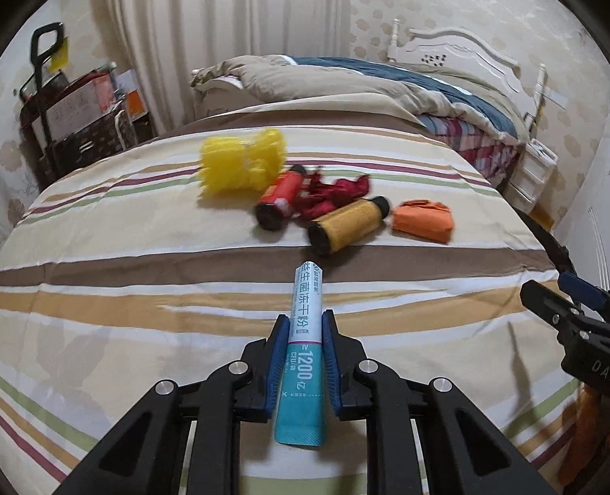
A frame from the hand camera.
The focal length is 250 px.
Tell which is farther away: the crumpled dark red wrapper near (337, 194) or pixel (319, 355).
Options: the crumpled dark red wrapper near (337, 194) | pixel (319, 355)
the crumpled dark red wrapper near (337, 194)

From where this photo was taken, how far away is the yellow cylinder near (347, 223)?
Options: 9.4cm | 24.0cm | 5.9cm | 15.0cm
15.0cm

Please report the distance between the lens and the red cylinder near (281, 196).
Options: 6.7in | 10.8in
6.7in

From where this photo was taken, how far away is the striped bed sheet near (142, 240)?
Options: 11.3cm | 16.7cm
16.7cm

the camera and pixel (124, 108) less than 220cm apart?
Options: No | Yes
Yes

